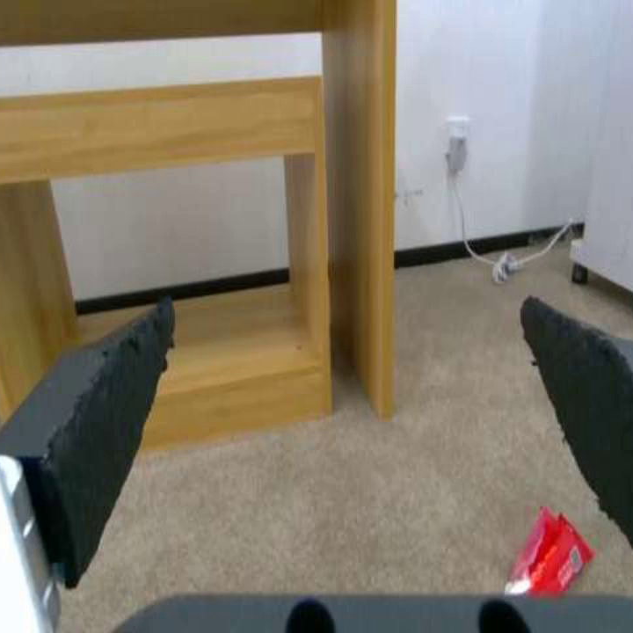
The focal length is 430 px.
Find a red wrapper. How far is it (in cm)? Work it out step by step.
Location: (549, 552)
Endpoints: (523, 548), (578, 574)
Size in pixels = sqrt((578 - 523)**2 + (574 - 548)**2) = 61 px
Actual size ~ 8.0 cm
Depth = focal length * actual size / size in pixels = 430 * 8.0 / 61 = 56.4 cm
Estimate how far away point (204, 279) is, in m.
1.389
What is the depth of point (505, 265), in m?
1.433
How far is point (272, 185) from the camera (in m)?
1.364
